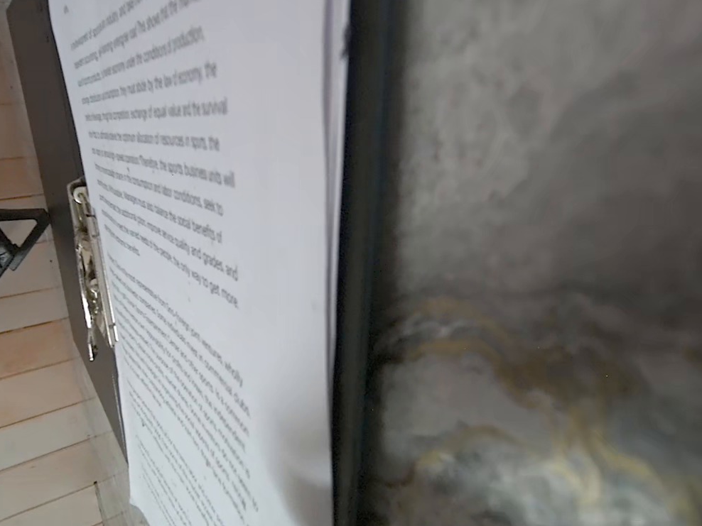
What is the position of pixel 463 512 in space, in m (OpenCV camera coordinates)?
(0.015, 0.033, 0.069)

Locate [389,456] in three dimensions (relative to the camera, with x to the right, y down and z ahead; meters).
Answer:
(0.006, 0.031, 0.080)

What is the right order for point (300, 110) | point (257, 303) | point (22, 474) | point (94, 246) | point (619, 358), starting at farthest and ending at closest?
point (22, 474) > point (94, 246) > point (257, 303) > point (300, 110) > point (619, 358)

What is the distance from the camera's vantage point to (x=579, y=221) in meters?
0.051

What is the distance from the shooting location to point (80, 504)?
2.364 feet

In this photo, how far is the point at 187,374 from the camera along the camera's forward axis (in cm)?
14.1

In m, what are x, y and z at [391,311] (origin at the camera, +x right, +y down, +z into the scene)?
(0.005, 0.007, 0.074)

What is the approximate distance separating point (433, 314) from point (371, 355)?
0.052 feet

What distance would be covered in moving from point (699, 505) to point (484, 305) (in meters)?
0.025

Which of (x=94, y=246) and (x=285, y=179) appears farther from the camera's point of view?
(x=94, y=246)

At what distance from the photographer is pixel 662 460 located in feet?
0.160

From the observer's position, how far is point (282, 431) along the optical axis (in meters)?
0.099

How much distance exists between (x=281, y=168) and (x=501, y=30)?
38 mm

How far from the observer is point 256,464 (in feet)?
0.369

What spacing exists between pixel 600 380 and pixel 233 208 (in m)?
0.068

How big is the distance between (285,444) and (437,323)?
50 millimetres

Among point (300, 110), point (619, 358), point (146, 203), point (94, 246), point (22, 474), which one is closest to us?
point (619, 358)

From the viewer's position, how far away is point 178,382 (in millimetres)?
152

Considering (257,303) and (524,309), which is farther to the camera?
(257,303)

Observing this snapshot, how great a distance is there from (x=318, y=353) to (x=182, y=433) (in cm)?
10.3

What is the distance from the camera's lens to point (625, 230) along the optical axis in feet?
0.158

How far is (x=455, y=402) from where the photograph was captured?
0.067 m

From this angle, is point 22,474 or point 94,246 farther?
point 22,474
